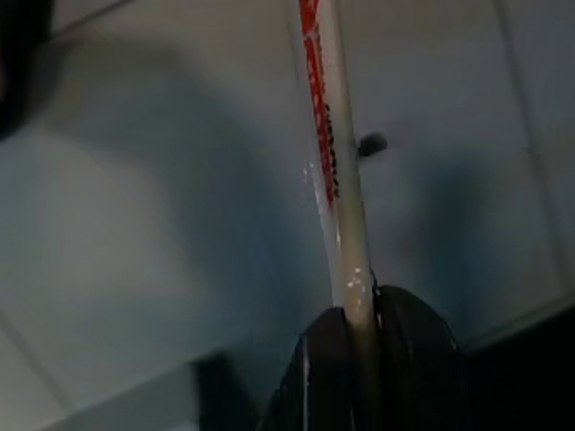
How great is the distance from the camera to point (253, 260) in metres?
0.712

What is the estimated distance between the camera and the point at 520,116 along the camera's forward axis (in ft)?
2.473

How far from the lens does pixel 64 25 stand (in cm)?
61.4

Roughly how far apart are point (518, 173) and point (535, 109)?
0.074 m

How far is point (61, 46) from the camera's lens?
0.619 meters

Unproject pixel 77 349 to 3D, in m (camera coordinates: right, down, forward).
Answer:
(-0.221, 0.142, 0.722)

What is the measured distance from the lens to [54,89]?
630mm

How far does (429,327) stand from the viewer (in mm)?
90

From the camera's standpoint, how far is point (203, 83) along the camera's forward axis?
641 mm

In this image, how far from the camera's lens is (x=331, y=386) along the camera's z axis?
80 mm

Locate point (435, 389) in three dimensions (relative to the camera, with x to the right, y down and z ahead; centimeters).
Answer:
(1.7, 2.0, 7.9)

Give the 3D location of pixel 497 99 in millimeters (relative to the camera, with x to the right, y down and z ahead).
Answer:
(229, -126, 735)

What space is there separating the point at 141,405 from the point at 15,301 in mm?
166

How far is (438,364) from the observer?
0.271ft
